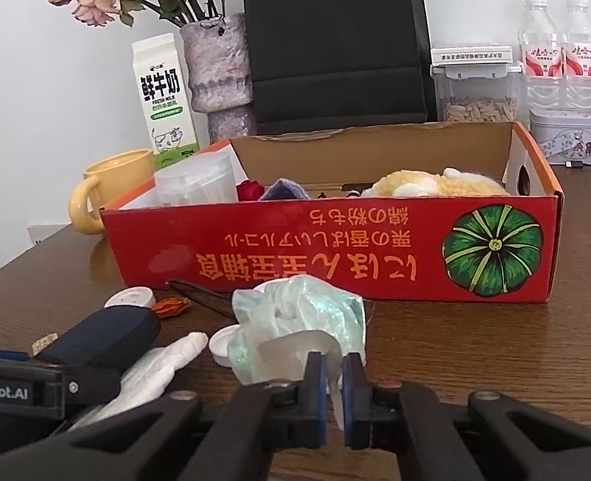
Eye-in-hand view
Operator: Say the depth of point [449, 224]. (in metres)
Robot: 0.240
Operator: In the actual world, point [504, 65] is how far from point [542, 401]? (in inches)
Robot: 16.9
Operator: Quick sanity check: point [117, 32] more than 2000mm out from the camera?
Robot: no
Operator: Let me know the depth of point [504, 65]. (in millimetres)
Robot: 465
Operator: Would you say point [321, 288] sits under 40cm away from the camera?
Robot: yes
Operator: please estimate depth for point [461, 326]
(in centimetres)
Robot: 24.1
